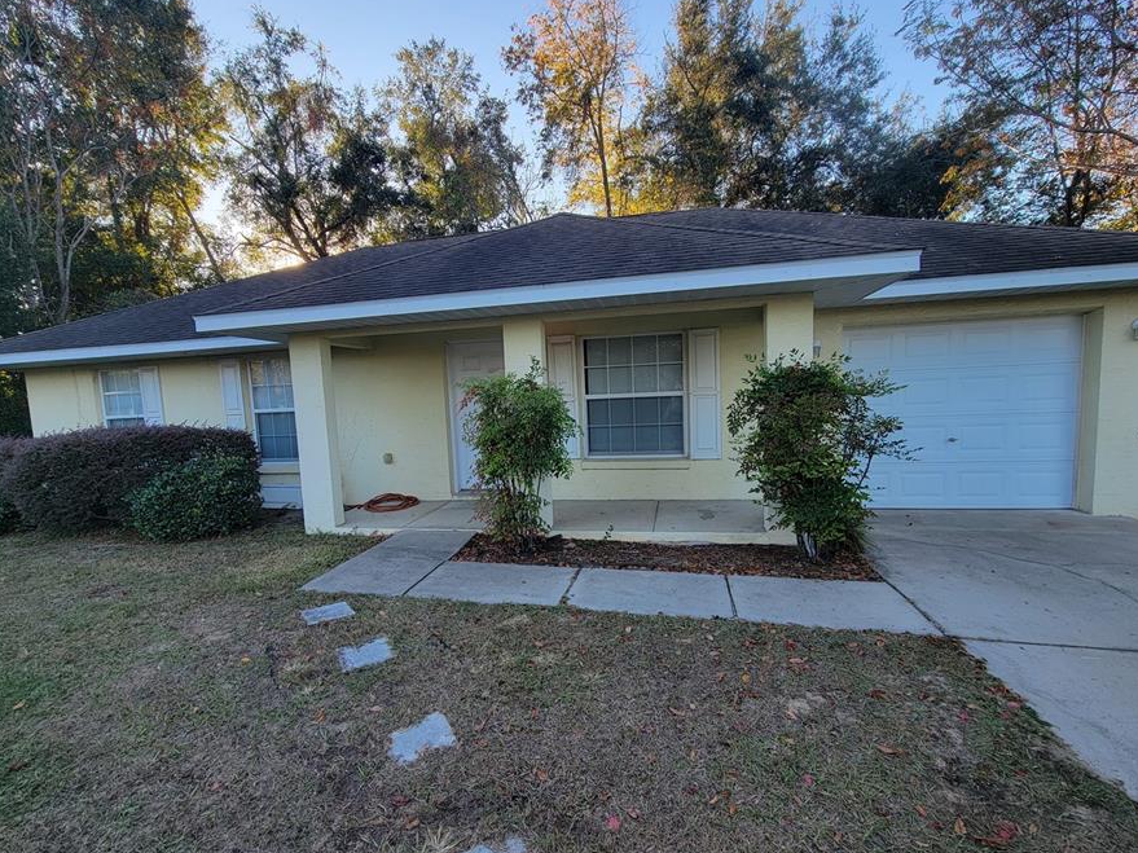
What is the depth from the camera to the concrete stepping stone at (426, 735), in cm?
242.6
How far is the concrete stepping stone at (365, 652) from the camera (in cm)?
321.1
